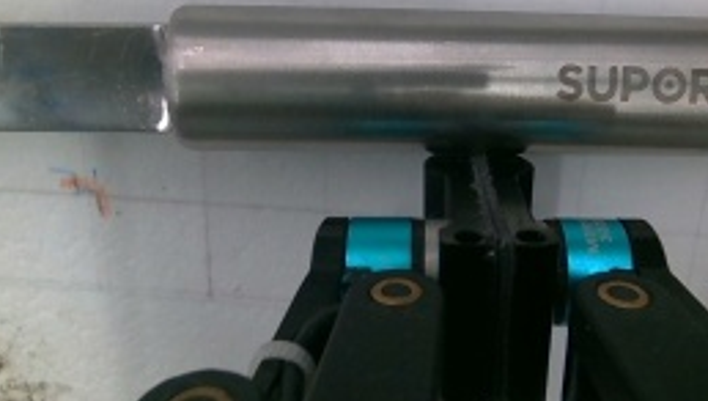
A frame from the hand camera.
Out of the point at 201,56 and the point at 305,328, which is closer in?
The point at 305,328
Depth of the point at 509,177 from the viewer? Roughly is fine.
Roughly 8 cm
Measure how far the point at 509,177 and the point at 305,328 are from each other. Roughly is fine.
Roughly 4 cm
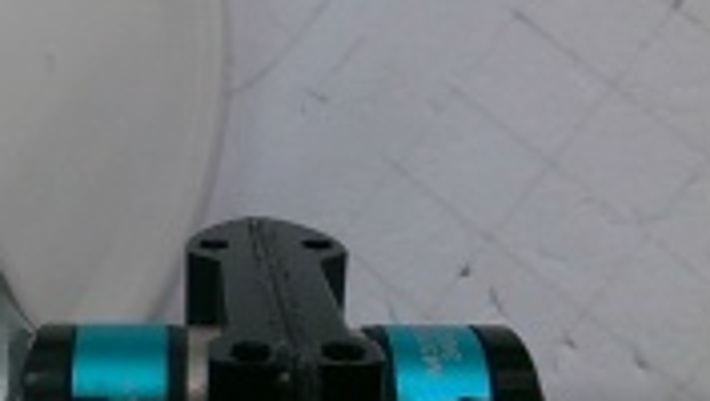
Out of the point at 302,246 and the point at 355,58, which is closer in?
The point at 302,246
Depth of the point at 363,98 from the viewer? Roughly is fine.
Roughly 19 cm
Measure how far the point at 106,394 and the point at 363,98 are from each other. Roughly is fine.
Roughly 12 cm
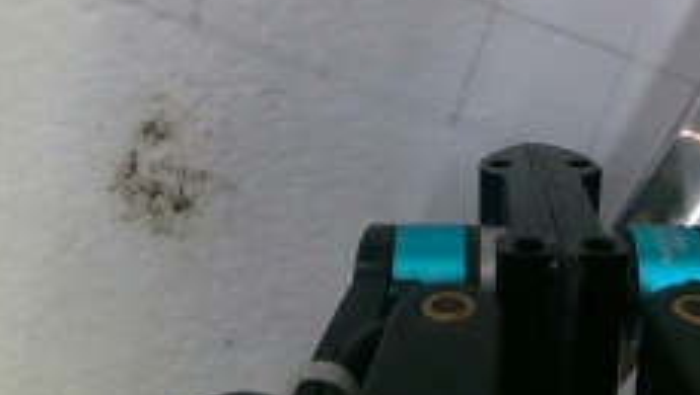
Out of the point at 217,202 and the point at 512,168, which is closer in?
The point at 512,168
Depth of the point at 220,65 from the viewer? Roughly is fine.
Roughly 12 cm
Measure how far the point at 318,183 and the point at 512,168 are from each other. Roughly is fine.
Roughly 4 cm
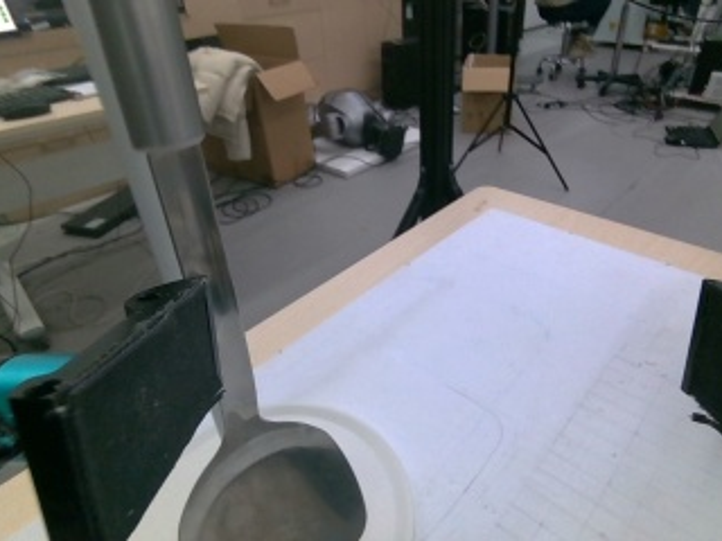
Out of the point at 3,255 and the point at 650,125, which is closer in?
The point at 3,255
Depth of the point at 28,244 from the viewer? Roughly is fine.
Roughly 207 cm
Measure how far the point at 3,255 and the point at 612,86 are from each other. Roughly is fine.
Roughly 380 cm
